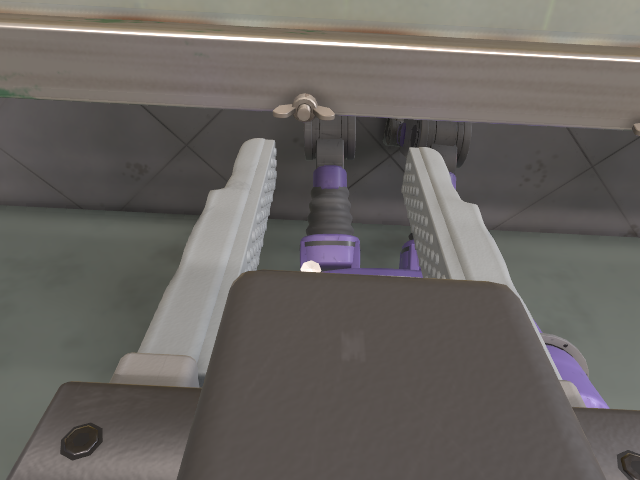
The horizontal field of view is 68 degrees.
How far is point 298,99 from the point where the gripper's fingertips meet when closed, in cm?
7.1

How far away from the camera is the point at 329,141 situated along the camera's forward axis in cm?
83.1

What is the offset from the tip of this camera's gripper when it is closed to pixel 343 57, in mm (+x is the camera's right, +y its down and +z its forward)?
(4, -59, 55)

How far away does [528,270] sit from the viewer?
1.289 meters

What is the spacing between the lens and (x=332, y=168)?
813 mm

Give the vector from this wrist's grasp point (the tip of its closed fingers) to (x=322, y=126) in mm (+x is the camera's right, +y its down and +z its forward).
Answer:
(-3, -172, 661)

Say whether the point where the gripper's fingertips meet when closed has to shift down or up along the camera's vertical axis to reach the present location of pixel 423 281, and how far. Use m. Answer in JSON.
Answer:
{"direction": "down", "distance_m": 0.031}

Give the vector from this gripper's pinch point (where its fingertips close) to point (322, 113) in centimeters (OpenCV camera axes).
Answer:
(-0.6, -3.2, 5.3)

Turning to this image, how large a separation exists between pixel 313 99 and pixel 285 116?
0.017 metres

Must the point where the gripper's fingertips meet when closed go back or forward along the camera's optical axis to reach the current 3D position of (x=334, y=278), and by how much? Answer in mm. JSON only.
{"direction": "back", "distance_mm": 116}

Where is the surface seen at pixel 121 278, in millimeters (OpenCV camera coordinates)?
(-495, 96, 1183)

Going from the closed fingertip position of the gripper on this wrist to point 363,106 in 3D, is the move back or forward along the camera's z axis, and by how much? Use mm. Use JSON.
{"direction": "forward", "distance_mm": 68}

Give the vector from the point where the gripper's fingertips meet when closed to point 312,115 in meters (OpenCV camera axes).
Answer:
(-0.011, -0.033, 0.060)

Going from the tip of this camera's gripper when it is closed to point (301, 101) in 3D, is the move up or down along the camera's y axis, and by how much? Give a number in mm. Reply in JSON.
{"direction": "up", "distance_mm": 39}

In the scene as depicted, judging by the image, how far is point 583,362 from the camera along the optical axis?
0.626m

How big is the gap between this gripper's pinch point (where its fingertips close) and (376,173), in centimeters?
120.5

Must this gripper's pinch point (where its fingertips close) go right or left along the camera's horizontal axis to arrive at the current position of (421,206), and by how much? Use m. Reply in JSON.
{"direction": "right", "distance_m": 0.022}

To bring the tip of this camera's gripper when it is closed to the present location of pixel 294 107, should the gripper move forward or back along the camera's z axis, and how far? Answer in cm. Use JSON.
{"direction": "forward", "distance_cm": 5.8}

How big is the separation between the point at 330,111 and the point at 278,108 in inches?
0.96
